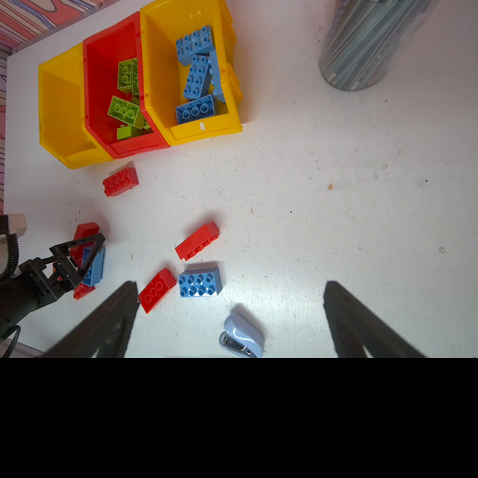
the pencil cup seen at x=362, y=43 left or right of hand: right
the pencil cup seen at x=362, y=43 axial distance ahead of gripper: 6 inches
